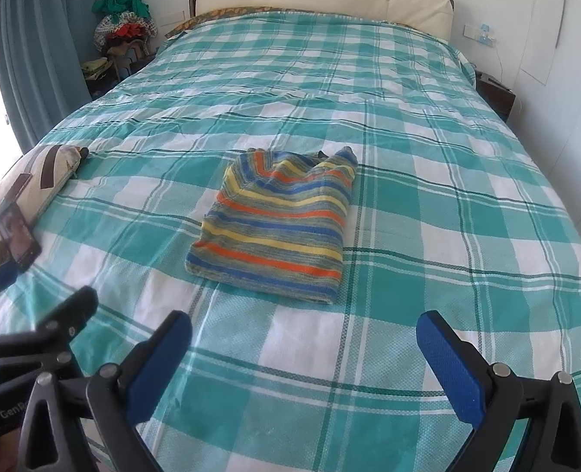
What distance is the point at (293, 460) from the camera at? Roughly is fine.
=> 18 cm
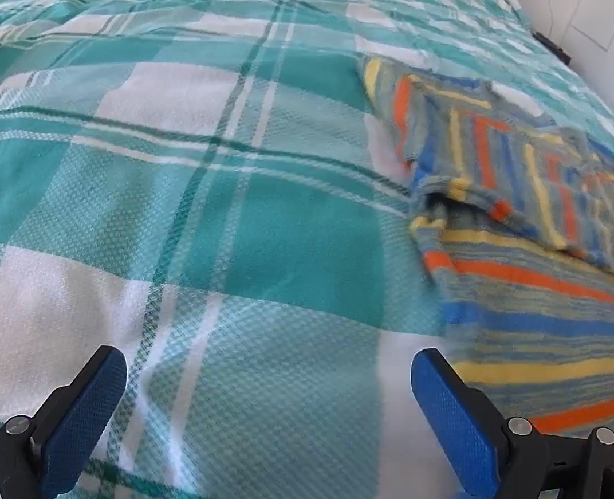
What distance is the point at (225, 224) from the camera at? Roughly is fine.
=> 15 cm
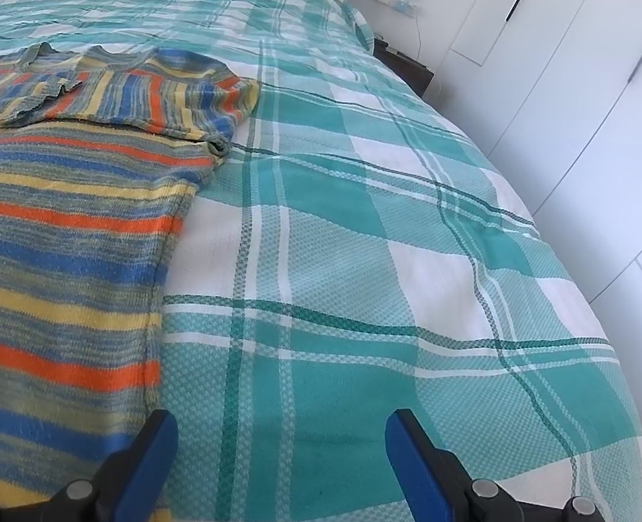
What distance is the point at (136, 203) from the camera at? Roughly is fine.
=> 18 cm
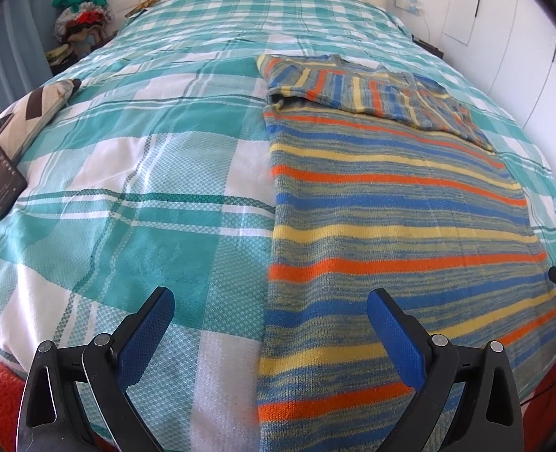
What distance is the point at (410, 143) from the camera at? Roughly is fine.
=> 22 cm
